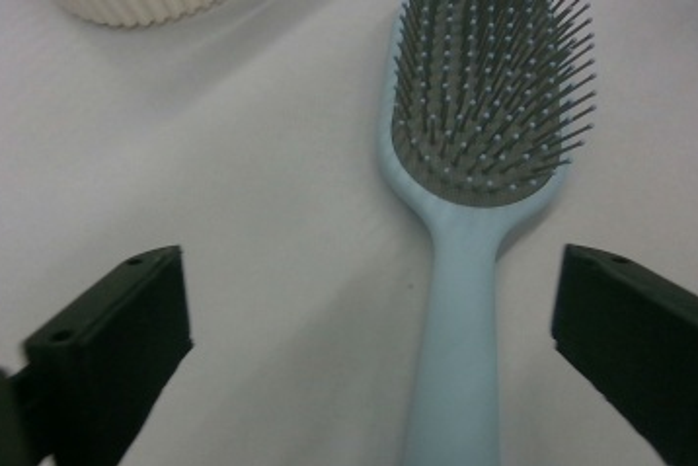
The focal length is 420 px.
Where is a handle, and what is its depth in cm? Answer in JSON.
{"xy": [453, 416], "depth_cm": 13.4}
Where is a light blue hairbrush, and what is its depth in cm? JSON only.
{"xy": [488, 75], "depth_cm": 16.0}
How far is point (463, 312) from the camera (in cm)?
14.5
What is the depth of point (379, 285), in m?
0.164
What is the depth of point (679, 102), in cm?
18.2
